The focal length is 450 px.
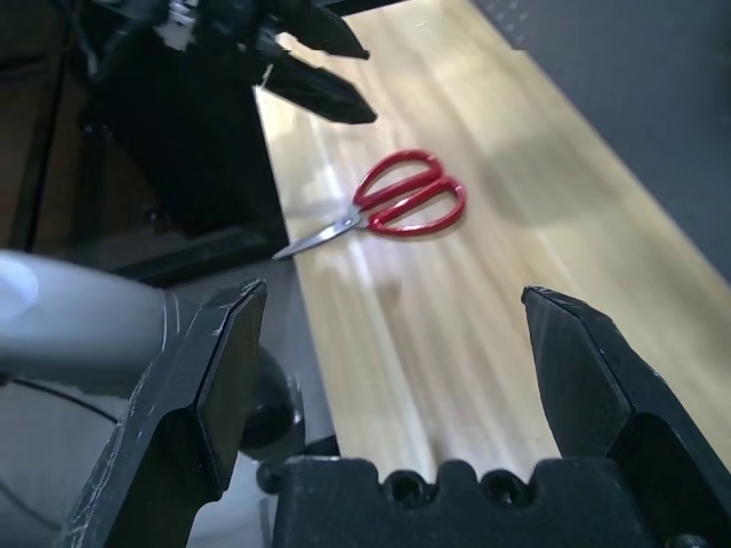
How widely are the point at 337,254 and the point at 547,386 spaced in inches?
10.59

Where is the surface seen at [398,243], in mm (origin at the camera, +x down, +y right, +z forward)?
(-25, 32, 365)

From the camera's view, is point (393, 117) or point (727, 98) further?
point (393, 117)

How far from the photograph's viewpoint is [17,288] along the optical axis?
31.3cm

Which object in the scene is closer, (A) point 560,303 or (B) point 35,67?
(A) point 560,303

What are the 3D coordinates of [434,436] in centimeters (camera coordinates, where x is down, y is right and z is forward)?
(10.4, 4.9, 28.6)

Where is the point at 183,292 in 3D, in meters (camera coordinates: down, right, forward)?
(0.046, -0.429, 1.104)

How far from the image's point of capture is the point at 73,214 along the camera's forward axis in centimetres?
125.3

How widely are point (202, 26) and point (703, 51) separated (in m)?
0.314

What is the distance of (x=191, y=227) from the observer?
113.8 cm

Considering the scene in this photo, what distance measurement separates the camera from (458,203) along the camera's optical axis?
1.212ft

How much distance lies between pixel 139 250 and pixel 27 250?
288 mm

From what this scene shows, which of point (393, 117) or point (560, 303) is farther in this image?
point (393, 117)

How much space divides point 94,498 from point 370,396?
0.819 ft

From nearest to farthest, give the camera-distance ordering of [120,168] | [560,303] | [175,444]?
[175,444] < [560,303] < [120,168]

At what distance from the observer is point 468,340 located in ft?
1.036

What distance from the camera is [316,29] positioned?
0.987 ft

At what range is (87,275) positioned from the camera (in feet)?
1.163

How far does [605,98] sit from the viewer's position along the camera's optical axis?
38.1 cm

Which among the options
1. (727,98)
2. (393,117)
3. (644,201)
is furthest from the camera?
(393,117)

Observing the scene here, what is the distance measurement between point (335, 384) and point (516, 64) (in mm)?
387

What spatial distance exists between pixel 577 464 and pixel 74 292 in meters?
0.369

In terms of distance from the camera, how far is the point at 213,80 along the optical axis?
2.263ft
